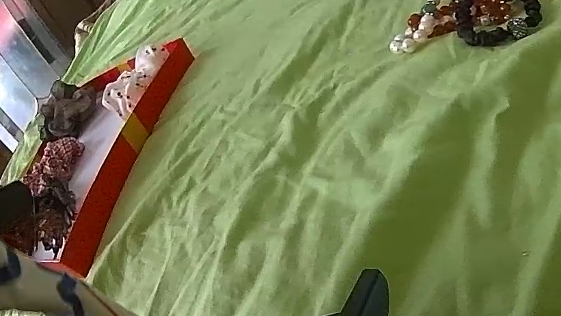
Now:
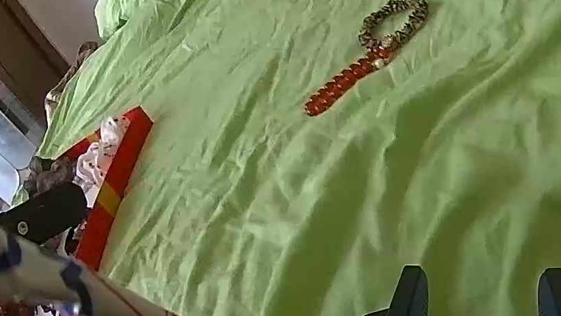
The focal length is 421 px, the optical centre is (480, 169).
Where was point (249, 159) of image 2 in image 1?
[310, 105]
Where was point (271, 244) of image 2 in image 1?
[340, 204]
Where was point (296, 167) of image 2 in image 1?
[374, 120]
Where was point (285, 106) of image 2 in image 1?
[360, 54]
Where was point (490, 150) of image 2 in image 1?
out of view
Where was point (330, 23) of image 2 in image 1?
out of view
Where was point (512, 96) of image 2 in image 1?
out of view
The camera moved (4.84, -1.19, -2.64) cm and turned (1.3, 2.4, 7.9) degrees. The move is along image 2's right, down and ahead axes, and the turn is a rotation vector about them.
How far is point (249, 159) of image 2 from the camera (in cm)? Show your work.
Same point in image 1: (310, 105)
Lens distortion: too large to triangulate
Estimated depth ~ 27.9 cm
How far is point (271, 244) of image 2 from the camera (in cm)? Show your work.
Same point in image 1: (340, 204)
Lens distortion: too large to triangulate
Estimated depth ~ 21.8 cm
